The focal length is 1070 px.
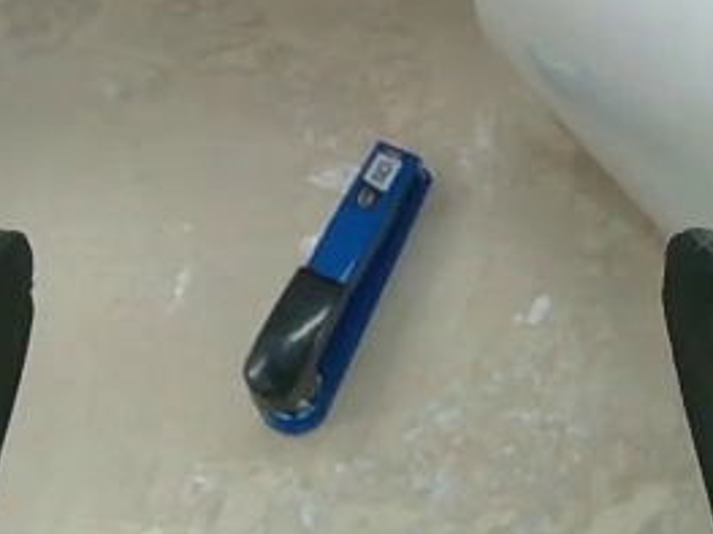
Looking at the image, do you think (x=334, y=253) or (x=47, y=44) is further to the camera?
(x=47, y=44)

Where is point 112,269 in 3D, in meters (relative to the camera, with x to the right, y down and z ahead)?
(-0.133, 0.001, 0.583)

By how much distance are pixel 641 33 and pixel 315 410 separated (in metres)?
0.254

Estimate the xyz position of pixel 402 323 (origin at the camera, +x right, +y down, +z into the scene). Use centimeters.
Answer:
(2.3, 2.8, 54.7)

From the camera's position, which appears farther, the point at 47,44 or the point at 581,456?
the point at 47,44

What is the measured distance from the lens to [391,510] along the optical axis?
1.713 ft

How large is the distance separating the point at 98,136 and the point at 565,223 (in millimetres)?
267

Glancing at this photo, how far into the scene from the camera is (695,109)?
0.355m

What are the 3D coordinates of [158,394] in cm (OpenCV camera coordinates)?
(-10.2, 6.4, 55.9)

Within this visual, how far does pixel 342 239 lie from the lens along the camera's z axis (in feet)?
1.694

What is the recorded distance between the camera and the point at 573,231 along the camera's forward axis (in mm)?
545

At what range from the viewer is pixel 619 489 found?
507mm

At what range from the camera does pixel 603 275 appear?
53.6cm

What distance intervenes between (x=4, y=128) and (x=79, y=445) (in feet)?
0.638

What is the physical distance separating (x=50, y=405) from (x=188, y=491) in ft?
0.295

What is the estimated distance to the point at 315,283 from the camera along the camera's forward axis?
50.7cm

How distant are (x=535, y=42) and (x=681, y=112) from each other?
7.9cm

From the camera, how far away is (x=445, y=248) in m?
0.554

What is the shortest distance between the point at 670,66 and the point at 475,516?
24.8 centimetres

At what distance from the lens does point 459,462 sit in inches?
20.60
